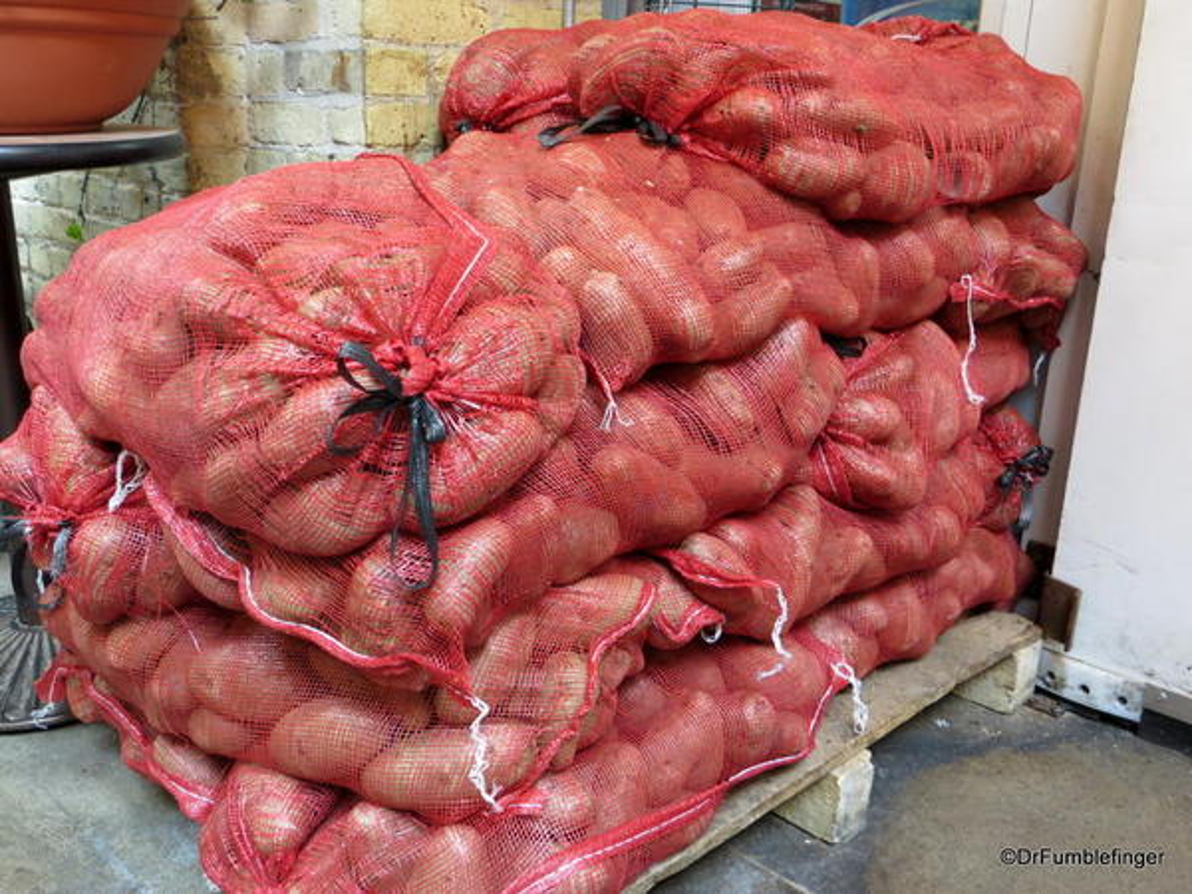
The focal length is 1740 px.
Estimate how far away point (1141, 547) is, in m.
2.123
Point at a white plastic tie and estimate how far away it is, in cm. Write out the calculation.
Position in the image: (970, 346)
Edge pixels: (968, 275), (974, 406)
Size in pixels = sqrt((974 - 968)**2 + (406 - 275)**2) = 131 px
Physical size ~ 15.9 cm
Depth = focal length * physical size / size in pixels = 1740 * 15.9 / 131 = 211.2 cm
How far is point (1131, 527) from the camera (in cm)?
212.8
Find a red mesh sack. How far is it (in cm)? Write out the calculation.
Position in the image: (553, 511)
Edge pixels: (267, 624), (839, 386)
Size in pixels = sqrt((839 - 267)**2 + (624 - 386)**2) = 620 px
Physical size ~ 58.5 cm
Depth = focal length * physical size / size in pixels = 1740 * 58.5 / 620 = 164.2 cm
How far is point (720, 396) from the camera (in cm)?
174.5
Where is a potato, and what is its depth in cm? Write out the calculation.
Position in the image: (446, 769)
Edge pixels: (360, 791), (533, 749)
Size in pixels = sqrt((533 - 360)**2 + (791 - 749)**2) = 178 px
Physical size ~ 16.2 cm
Depth = focal length * physical size / size in pixels = 1740 * 16.2 / 178 = 158.4 cm
